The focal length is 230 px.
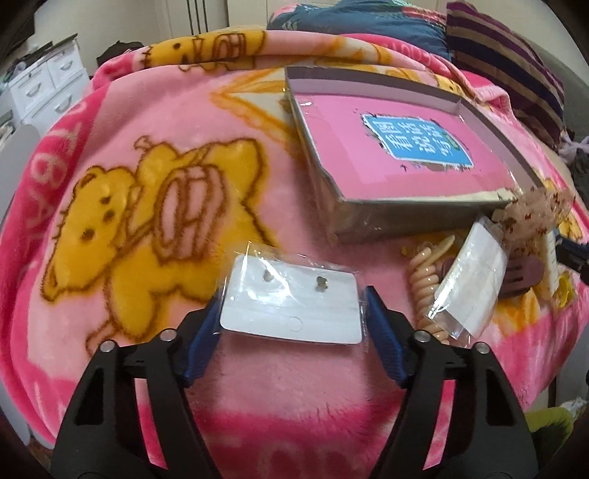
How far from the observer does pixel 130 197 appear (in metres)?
0.151

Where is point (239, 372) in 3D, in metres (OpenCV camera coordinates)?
(-0.027, 0.067, 0.093)

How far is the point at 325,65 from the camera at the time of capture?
0.339 metres

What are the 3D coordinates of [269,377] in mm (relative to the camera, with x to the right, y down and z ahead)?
(-12, 68, 93)

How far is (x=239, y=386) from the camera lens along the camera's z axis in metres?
0.090

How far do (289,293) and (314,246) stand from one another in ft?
0.132

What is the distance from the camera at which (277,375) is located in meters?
0.094

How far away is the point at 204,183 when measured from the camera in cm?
15.7

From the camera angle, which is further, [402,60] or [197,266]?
[402,60]

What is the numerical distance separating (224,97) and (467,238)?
0.961 feet

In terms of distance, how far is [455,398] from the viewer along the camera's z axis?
50 millimetres

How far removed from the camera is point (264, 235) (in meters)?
0.137

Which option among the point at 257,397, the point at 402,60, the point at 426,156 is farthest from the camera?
the point at 402,60

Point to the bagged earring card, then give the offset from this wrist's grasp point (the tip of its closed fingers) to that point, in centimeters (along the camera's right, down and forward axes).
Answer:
(290, 307), offset (-0.2, -0.2, -3.2)

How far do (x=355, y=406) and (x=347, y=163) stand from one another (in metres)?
0.167

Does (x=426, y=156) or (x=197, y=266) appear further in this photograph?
(x=426, y=156)

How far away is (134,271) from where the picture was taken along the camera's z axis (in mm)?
117

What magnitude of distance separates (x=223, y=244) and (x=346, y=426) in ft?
0.395
